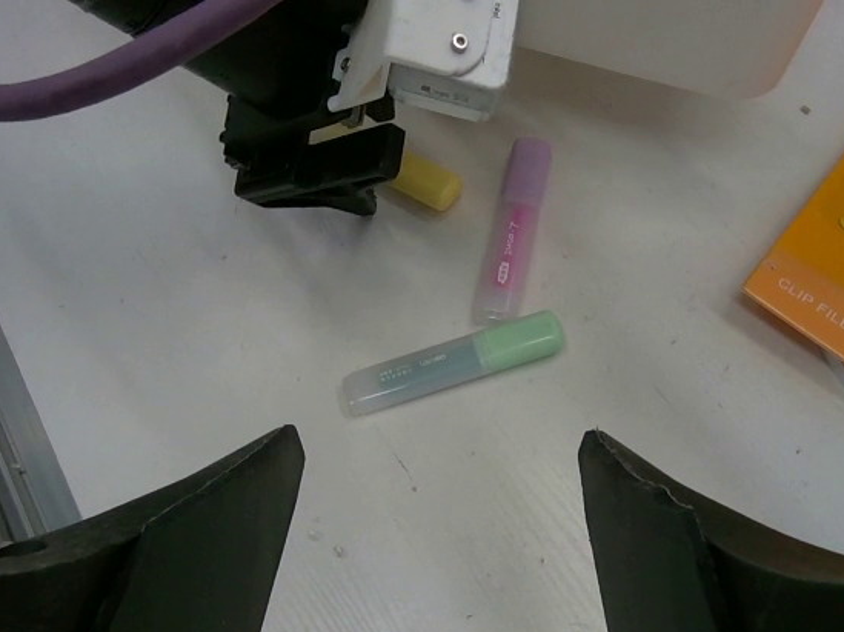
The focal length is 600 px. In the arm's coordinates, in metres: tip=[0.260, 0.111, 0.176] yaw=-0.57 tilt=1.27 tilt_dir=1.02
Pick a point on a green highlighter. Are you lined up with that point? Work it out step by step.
Green highlighter: at (528, 339)
Spot straight below the gripper: (468, 531)
Error right in the picture ≈ 0.030 m
Error up in the picture ≈ 0.095 m
Picture right, in the arm's axes = (cos(yaw), sin(yaw)) = (cos(-0.57), sin(-0.57)) = (0.842, -0.540)
Picture up, in the arm's axes = (-sin(yaw), cos(yaw)) = (0.540, 0.842)
Move = error right × picture right + error up × picture up = 0.030 × (0.842, -0.540) + 0.095 × (0.540, 0.842) = (0.077, 0.064) m
Goal = tip + move = (0.260, 0.111) + (0.077, 0.064) = (0.337, 0.175) m
Length of the move = √(0.077² + 0.064²) = 0.100 m
Lined up (within 0.02 m)? 0.100 ≥ 0.02, so no
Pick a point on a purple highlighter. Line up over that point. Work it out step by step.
Purple highlighter: at (511, 249)
Spot straight below the gripper: (468, 531)
Error right in the picture ≈ 0.023 m
Error up in the picture ≈ 0.150 m
Picture right, in the arm's axes = (cos(yaw), sin(yaw)) = (cos(-0.57), sin(-0.57)) = (0.842, -0.540)
Picture up, in the arm's axes = (-sin(yaw), cos(yaw)) = (0.540, 0.842)
Move = error right × picture right + error up × picture up = 0.023 × (0.842, -0.540) + 0.150 × (0.540, 0.842) = (0.100, 0.114) m
Goal = tip + move = (0.260, 0.111) + (0.100, 0.114) = (0.360, 0.225) m
Length of the move = √(0.100² + 0.114²) = 0.152 m
Already lined up (within 0.02 m)? 0.152 ≥ 0.02, so no
